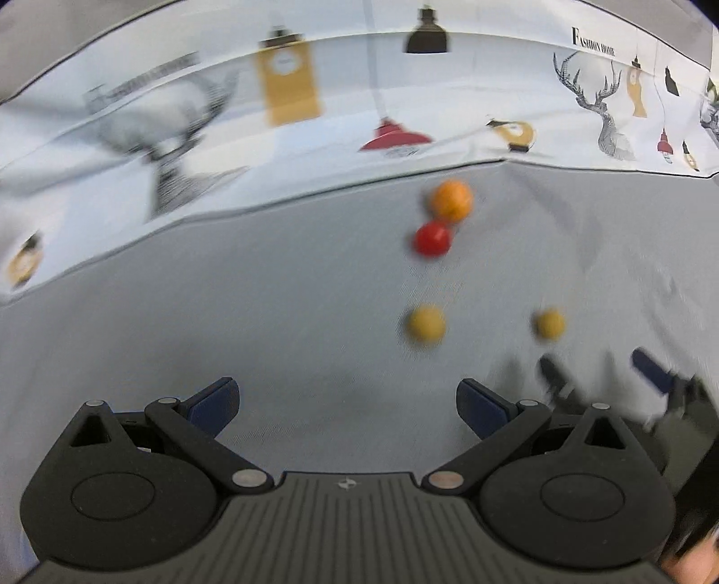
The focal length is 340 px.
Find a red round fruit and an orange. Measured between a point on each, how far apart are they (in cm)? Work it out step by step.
Red round fruit: at (432, 238), depth ≈ 25.4 cm
Orange: at (453, 199), depth ≈ 26.1 cm
Difference in the image plane ≈ 4.1 cm
Depth difference = 26.1 - 25.4 = 0.7 cm
Distance = √(difference in the image plane² + depth difference²) = √(4.1² + 0.7²) = 4.2 cm
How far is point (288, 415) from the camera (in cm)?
21.4
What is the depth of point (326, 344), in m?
0.235
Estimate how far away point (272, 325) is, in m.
0.241
